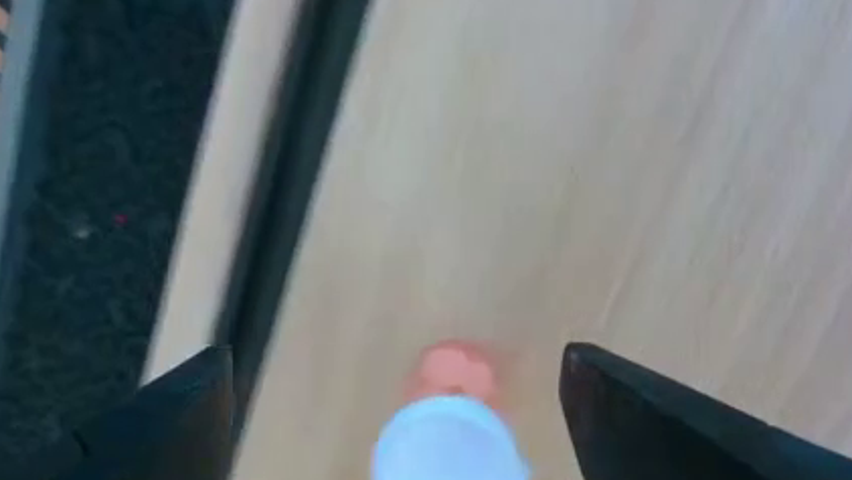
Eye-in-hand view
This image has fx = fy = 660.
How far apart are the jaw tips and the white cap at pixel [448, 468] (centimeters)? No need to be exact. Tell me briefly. The white cap at pixel [448, 468] sits 2 centimeters from the gripper's fingertips.
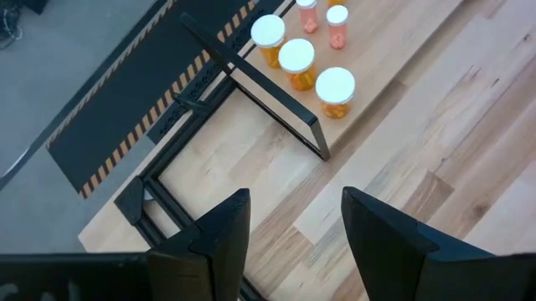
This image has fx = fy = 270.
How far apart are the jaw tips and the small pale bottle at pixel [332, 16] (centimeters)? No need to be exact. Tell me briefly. The small pale bottle at pixel [332, 16] sits 31 centimeters from the gripper's fingertips.
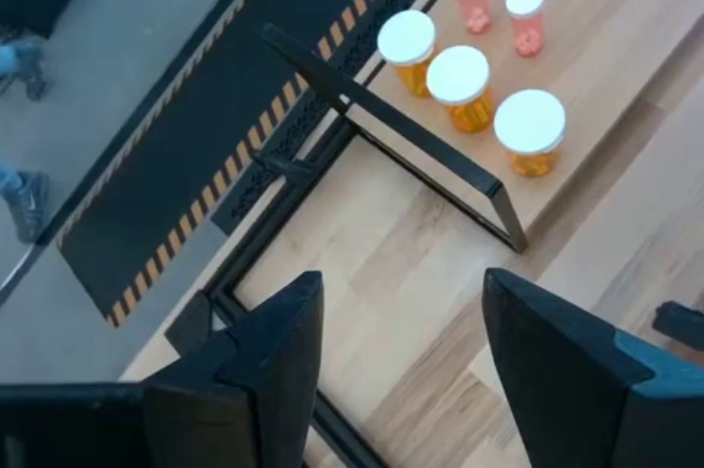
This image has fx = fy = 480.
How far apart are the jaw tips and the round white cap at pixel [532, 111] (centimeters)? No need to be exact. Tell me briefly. The round white cap at pixel [532, 111] sits 25 centimeters from the gripper's fingertips.
